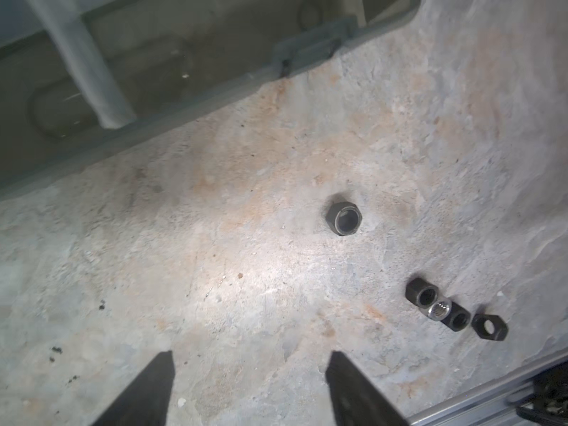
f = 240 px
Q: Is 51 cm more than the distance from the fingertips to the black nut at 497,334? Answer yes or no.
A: yes
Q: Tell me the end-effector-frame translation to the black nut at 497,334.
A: 22.8 cm right; 9.2 cm down; 8.8 cm forward
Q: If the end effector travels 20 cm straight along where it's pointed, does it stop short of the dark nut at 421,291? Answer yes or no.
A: no
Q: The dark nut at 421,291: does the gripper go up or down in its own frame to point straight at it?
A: down
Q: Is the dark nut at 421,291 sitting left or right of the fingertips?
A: right
